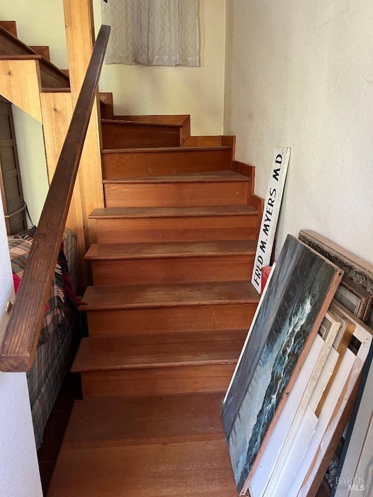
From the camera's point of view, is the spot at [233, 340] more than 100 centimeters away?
yes
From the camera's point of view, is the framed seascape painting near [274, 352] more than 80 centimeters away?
yes
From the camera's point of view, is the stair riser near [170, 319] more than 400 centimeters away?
no
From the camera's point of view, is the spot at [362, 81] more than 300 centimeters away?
no
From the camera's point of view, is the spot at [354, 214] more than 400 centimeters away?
no
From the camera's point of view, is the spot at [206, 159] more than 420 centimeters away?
no
